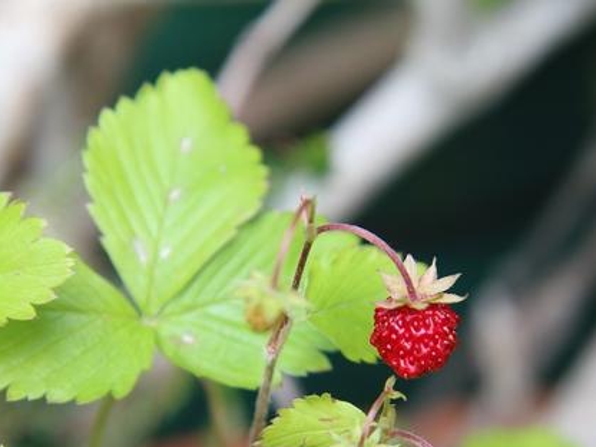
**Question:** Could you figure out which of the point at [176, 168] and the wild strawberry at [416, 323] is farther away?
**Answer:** The point at [176, 168].

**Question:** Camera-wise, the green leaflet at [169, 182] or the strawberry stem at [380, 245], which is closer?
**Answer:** The strawberry stem.

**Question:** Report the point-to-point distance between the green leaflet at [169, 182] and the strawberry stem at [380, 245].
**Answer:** 0.063 m.

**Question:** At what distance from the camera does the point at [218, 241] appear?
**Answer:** 0.268 m.

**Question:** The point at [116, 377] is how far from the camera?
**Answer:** 0.250 m.

